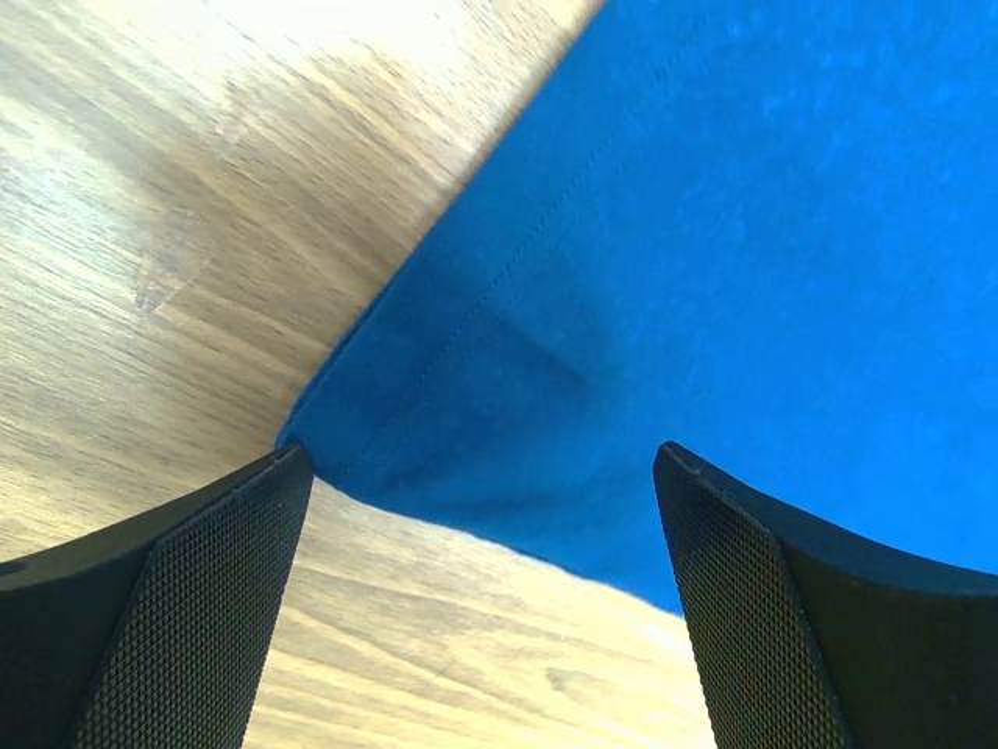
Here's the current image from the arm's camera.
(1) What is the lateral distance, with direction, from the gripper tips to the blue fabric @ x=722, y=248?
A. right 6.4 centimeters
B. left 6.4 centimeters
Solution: A
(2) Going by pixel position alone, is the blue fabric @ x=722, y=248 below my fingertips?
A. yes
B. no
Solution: B
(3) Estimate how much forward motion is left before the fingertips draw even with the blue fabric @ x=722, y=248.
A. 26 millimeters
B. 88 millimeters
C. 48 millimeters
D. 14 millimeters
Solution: C
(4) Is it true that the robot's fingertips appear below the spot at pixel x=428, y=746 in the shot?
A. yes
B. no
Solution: B
